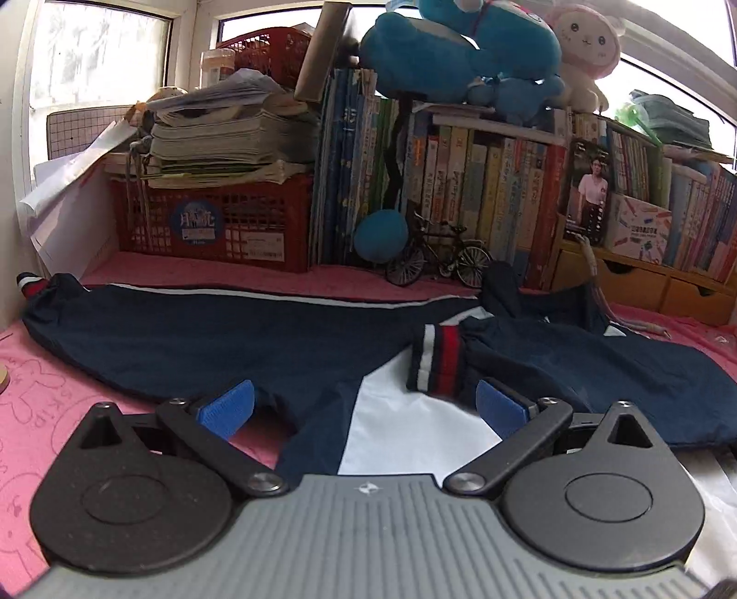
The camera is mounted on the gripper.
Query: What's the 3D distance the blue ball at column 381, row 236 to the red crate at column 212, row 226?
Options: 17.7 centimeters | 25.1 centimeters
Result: 25.1 centimeters
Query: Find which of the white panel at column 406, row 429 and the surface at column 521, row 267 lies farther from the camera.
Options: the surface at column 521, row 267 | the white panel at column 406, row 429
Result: the surface at column 521, row 267
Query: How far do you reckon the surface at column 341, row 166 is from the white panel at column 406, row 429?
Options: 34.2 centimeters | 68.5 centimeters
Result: 34.2 centimeters
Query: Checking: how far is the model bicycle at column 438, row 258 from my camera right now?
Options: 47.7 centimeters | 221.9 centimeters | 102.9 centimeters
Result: 47.7 centimeters
